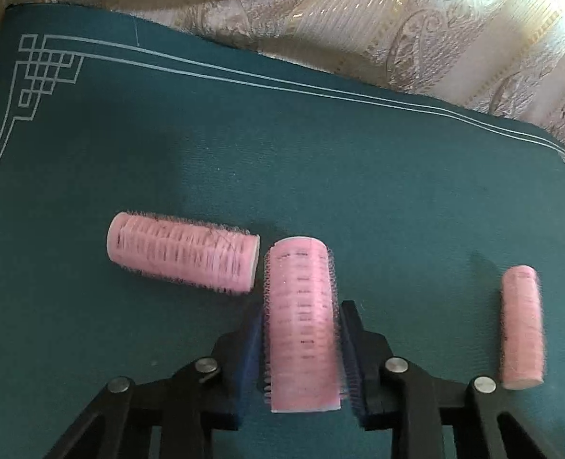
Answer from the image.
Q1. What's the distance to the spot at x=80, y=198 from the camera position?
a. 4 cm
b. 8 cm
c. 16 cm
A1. c. 16 cm

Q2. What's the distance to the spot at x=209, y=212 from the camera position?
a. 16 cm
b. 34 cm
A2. a. 16 cm

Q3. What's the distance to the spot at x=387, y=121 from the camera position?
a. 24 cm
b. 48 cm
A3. a. 24 cm

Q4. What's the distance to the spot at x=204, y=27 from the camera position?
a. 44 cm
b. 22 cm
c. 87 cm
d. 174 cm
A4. b. 22 cm

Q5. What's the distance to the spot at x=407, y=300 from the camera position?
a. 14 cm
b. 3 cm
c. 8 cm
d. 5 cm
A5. a. 14 cm

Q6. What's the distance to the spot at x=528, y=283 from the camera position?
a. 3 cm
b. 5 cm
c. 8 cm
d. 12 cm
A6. d. 12 cm

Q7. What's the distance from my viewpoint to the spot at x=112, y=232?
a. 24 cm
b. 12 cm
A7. b. 12 cm

